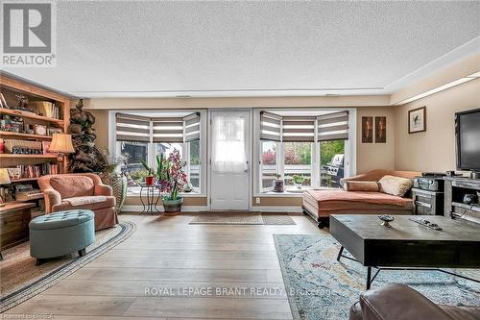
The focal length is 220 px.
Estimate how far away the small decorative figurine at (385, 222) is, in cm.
219.6
